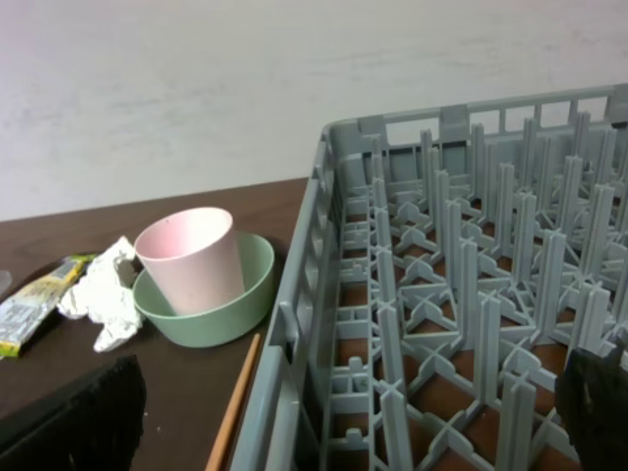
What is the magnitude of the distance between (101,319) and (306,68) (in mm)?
379

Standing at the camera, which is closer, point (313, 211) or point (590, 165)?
point (313, 211)

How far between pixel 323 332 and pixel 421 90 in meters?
0.397

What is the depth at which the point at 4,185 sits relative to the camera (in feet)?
2.182

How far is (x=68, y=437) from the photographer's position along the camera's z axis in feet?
0.242

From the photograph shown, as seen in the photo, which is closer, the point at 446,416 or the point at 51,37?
the point at 446,416

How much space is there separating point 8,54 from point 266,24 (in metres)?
0.335

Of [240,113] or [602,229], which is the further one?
[240,113]

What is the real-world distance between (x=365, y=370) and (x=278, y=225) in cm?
26.4

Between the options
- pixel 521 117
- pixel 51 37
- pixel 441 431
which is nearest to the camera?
pixel 441 431

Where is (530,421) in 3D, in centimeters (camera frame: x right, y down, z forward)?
(9.8, 8.4, 18.5)

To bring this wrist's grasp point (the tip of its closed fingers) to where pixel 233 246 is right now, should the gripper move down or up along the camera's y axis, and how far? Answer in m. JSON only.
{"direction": "up", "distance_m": 0.026}

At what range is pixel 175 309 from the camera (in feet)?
1.124

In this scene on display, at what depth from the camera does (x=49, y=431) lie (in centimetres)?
6.9

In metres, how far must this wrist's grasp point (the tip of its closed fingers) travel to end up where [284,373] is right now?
0.109

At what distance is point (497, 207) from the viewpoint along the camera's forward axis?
15.62 inches

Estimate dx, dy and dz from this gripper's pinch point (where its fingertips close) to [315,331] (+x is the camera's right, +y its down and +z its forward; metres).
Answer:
(-0.005, 0.025, 0.170)

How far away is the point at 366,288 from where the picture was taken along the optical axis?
0.371m

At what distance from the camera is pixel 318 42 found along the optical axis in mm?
534

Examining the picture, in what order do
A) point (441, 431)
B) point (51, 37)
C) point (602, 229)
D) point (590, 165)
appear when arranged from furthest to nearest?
point (51, 37) → point (590, 165) → point (602, 229) → point (441, 431)

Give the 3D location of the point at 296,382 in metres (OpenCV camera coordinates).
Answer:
(-0.008, 0.072, 0.209)

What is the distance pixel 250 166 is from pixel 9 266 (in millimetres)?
327

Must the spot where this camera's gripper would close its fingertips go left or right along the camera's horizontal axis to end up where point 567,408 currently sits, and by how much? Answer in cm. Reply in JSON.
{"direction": "right", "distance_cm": 4.9}

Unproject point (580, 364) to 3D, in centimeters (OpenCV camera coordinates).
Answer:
(5.6, 2.7, 8.4)

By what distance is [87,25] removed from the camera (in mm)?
543

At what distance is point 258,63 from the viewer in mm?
551

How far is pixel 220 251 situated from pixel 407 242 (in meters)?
0.195
